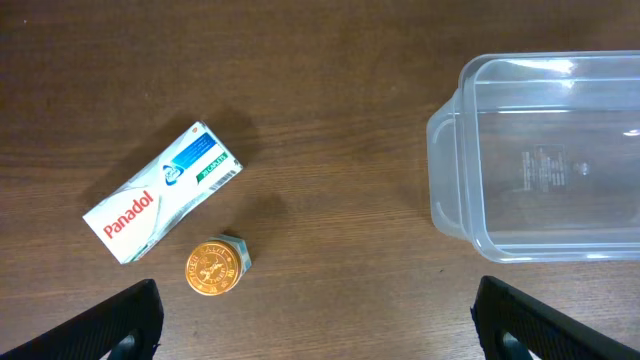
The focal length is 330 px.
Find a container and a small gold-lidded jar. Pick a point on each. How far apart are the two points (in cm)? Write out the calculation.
Container: at (534, 129), depth ≈ 30.7 cm
Small gold-lidded jar: at (218, 263), depth ≈ 23.4 cm
Difference in the image plane ≈ 29.8 cm
Depth difference = 30.7 - 23.4 = 7.3 cm
Distance = sqrt(difference in the image plane^2 + depth difference^2) = sqrt(29.8^2 + 7.3^2) = 30.7 cm
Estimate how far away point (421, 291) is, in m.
0.289
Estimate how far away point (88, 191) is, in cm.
28.6
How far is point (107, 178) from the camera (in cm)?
28.8
